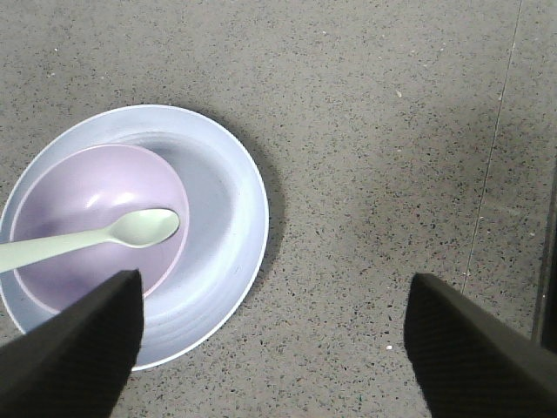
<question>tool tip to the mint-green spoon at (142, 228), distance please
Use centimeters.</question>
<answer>27.0 centimetres</answer>
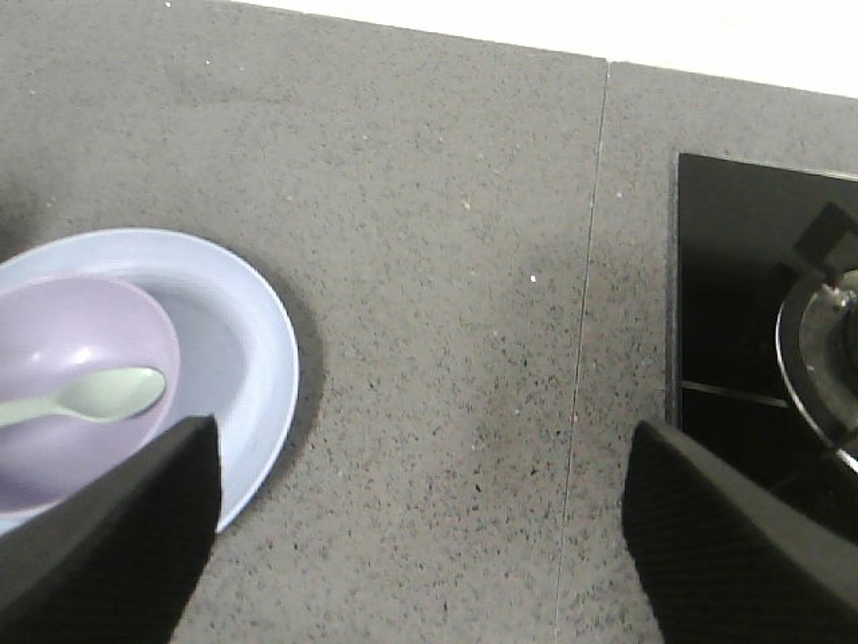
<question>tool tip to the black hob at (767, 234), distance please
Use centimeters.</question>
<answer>43.8 centimetres</answer>
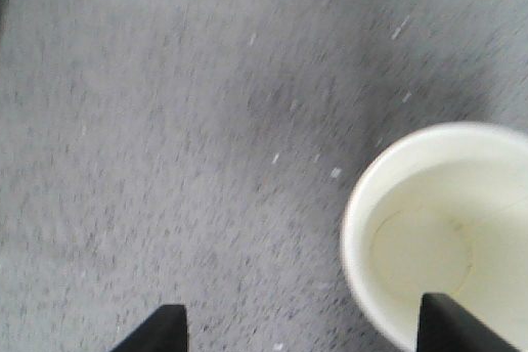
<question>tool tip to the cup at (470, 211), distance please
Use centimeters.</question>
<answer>18.2 centimetres</answer>
